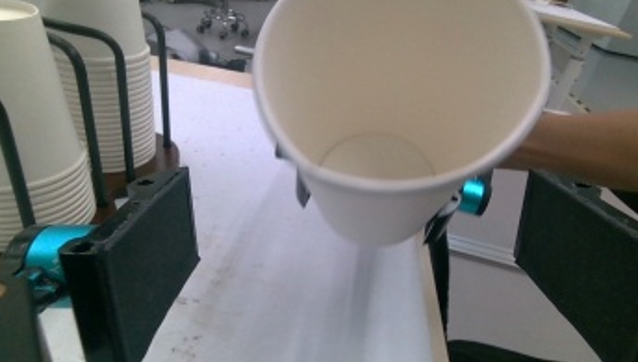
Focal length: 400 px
Q1. Camera-to-point at (614, 303) range (m)? Roughly is fine. Leave out the unit.
A1. 0.07

Q2. Which is the closer of the two, the point at (373, 23) or the point at (99, 119)?
A2. point at (373, 23)

Q3. In this picture, how far from the camera is the point at (210, 357) (m)? Roughly is fine. Leave out the unit.
A3. 0.23

Q4. Distance, the point at (373, 23) to the point at (614, 303) (m)? Roughly is fine. Leave out the unit.
A4. 0.10

Q5. Looking at this photo, what's the depth of the point at (67, 32) (m)? Roughly is fine. Leave out the unit.
A5. 0.26

